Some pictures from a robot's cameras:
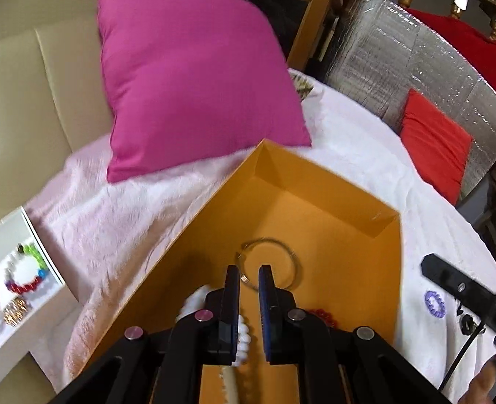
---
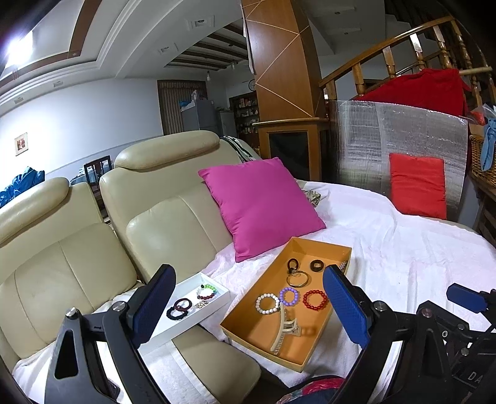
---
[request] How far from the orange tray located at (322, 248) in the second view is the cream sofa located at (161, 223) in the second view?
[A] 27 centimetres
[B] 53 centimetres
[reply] B
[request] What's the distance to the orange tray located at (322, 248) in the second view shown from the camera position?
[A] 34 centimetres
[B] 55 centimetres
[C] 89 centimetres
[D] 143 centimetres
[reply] B
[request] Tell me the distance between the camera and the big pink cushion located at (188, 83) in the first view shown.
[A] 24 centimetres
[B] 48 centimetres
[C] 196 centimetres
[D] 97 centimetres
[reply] A
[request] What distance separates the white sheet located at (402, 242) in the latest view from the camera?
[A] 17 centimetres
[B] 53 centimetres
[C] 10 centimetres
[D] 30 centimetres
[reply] B
